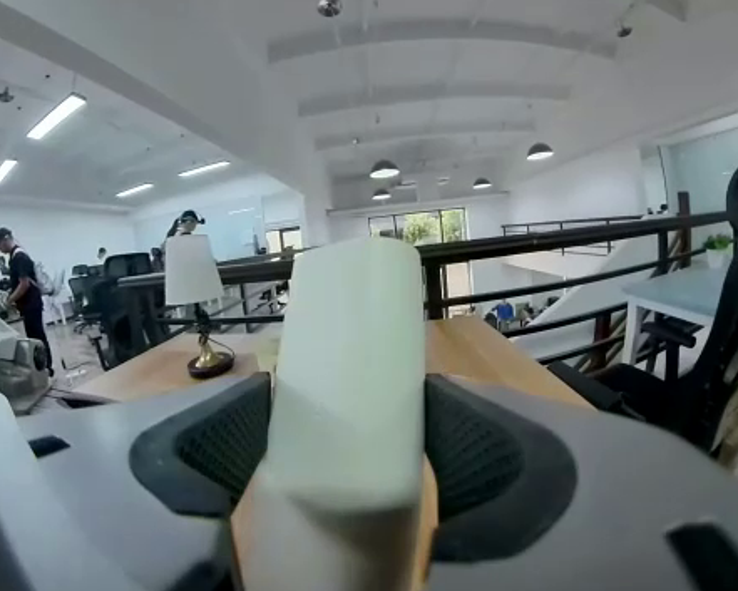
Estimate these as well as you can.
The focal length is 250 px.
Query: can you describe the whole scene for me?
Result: it's a bright, open office with white walls, a curved white ceiling, hanging lights and dark railings. there are black office chairs around, and a few people off to the left. up close, a gripper is in front of a wooden surface.
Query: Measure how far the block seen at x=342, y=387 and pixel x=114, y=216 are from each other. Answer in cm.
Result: Roughly 754 centimeters.
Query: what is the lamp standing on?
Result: the wooden tabletop
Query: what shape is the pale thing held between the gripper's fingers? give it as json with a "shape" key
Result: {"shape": "rectangular block with rounded corners"}
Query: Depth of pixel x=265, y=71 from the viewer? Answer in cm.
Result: Roughly 248 centimeters.
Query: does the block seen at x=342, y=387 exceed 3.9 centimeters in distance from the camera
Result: Yep.
